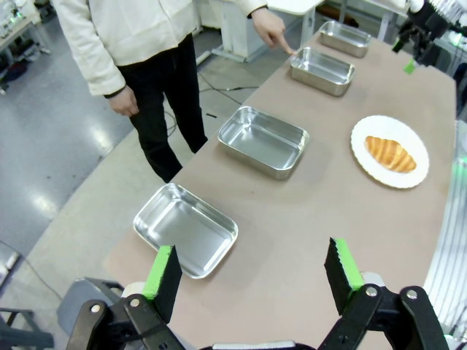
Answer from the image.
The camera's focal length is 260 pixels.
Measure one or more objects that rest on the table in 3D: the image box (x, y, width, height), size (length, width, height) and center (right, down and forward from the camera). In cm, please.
- rectangular metal tray: [134, 183, 104, 96], [17.8, 13.0, 4.7], [-9.5, 10.7, 50.4] cm
- rectangular metal tray: [218, 106, 91, 74], [18.3, 13.8, 5.1], [6.5, -7.1, 59.7] cm

